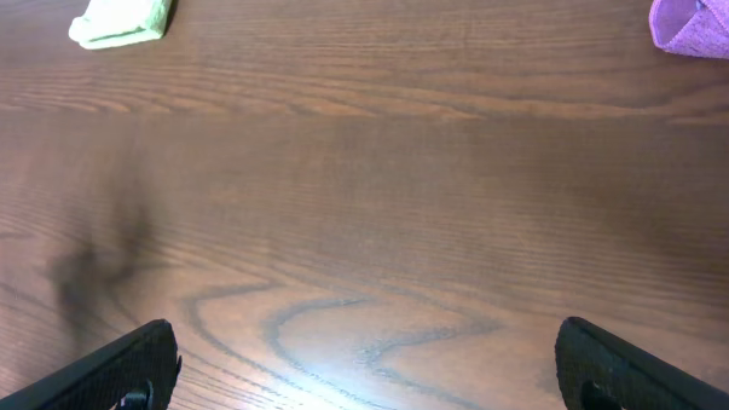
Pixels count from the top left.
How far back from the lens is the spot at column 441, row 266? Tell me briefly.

Its depth is about 32.8 centimeters.

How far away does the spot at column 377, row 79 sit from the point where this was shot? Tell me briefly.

The spot at column 377, row 79 sits about 40.8 centimeters away.

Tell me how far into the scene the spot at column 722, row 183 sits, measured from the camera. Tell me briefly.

Maybe 29.0 centimeters.

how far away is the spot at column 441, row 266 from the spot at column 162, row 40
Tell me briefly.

Approximately 48.8 centimeters.

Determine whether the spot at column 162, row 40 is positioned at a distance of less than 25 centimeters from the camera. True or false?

False.

